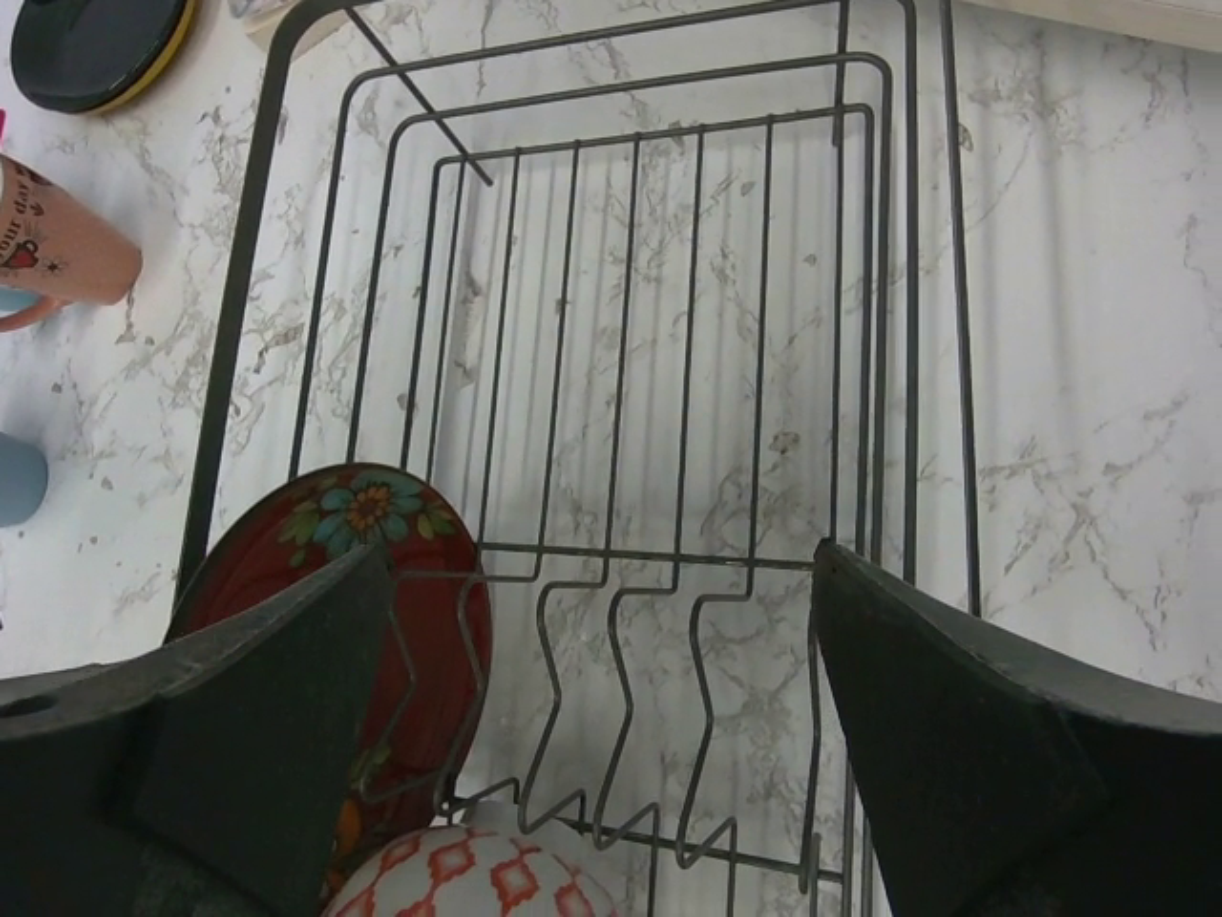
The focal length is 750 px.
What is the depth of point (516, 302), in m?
0.372
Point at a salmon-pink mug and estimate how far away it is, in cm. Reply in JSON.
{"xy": [62, 253], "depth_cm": 41.5}
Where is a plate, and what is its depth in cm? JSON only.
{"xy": [340, 507], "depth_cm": 26.6}
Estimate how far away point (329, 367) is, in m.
0.403
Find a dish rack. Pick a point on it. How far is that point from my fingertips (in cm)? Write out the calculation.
Where the fingertips would meet: at (598, 564), depth ≈ 14.9 cm
Dish rack: at (625, 339), depth ≈ 34.9 cm
Ahead = object depth − fingertip depth = 34.9 − 14.9 = 20.0 cm
Right of the fingertips ≈ 1.0 cm
Down from the fingertips ≈ -7.7 cm
Total distance = √(ahead² + right² + down²) = √(20.0² + 1.0² + (-7.7)²) = 21.5 cm
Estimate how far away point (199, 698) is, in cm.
8.1
